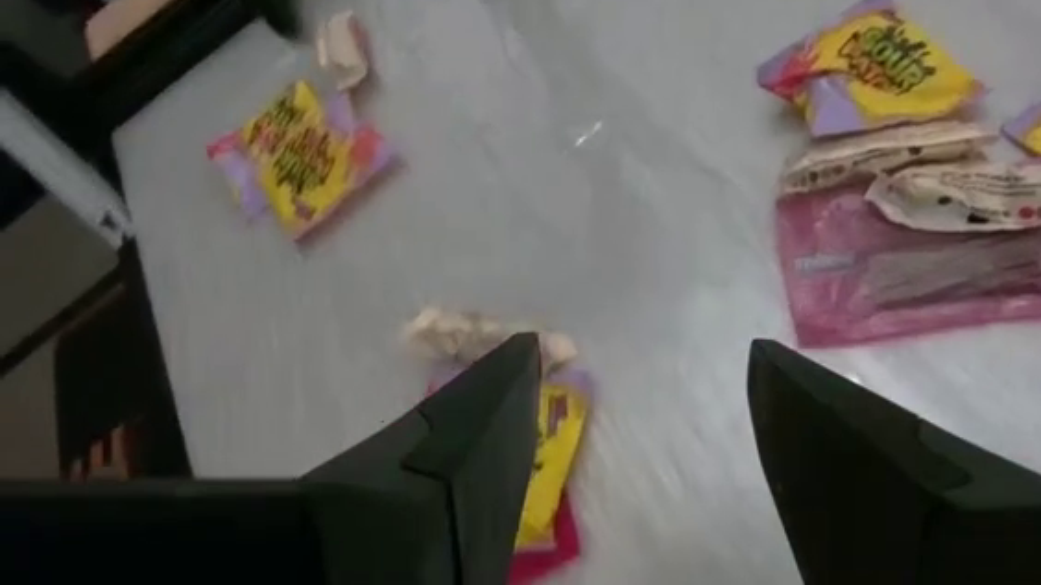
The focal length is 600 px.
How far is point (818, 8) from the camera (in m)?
0.30
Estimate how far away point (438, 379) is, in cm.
27.9
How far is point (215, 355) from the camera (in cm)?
33.1
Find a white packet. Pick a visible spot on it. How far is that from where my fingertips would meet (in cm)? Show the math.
Where the fingertips would meet: pixel (649, 356), depth ≈ 10.9 cm
White packet: pixel (962, 196), depth ≈ 22.5 cm
Forward = object depth − fingertip depth = 22.5 − 10.9 = 11.6 cm
Right of the fingertips ≈ 13.0 cm
Down from the fingertips ≈ -4.0 cm
Distance = √(forward² + right² + down²) = √(11.6² + 13.0² + (-4.0)²) = 17.9 cm
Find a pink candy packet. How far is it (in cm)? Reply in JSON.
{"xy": [883, 281], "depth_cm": 23.3}
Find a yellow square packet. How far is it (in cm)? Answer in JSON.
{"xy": [868, 76], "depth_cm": 26.3}
